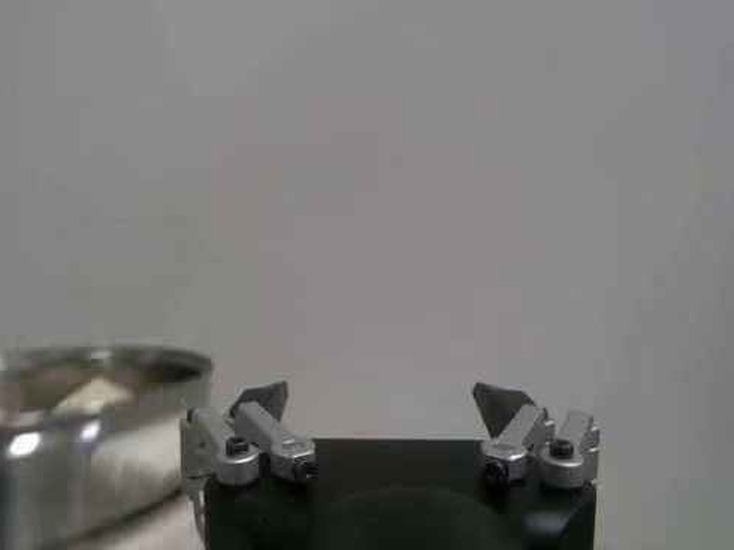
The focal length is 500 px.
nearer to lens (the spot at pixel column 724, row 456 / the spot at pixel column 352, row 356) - The spot at pixel column 724, row 456
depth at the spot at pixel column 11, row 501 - 23.1 cm
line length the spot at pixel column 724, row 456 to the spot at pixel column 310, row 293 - 41.3 cm
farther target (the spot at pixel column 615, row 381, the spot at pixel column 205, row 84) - The spot at pixel column 205, row 84
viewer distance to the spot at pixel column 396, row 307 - 52.0 cm
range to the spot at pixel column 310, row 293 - 56.2 cm
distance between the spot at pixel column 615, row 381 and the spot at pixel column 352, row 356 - 25.5 cm
